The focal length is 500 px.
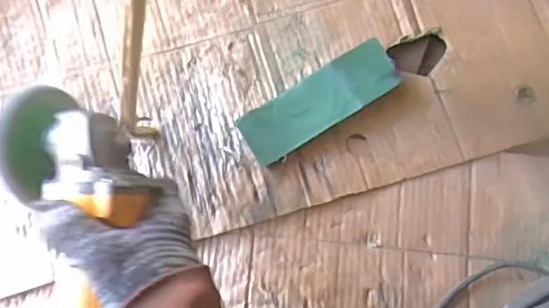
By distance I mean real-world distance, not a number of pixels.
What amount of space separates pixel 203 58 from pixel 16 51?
0.204m

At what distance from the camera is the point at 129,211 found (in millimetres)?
364

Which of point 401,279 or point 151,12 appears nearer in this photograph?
point 401,279

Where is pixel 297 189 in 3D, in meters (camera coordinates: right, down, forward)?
(0.023, 0.036, 0.521)

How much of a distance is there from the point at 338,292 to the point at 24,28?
439 mm

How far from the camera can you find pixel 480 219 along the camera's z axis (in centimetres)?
51.6

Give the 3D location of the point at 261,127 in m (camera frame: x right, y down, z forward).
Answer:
(-0.013, -0.027, 0.514)

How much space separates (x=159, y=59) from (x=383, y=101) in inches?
9.71

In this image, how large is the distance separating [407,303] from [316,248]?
4.05 inches

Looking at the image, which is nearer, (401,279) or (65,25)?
(401,279)

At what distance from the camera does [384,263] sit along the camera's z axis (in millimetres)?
510

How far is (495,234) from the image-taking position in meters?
0.513

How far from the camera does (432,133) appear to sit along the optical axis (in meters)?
0.523

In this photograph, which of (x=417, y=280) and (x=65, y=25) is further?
(x=65, y=25)

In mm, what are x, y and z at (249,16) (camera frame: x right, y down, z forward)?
(-28, -151, 553)

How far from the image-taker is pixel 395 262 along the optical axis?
51.1 centimetres

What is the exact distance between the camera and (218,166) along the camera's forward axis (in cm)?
53.1

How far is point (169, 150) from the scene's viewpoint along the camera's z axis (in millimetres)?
537

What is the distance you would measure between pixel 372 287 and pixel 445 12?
0.302m

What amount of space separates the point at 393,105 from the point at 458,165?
0.298 feet

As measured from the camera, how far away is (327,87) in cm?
51.4
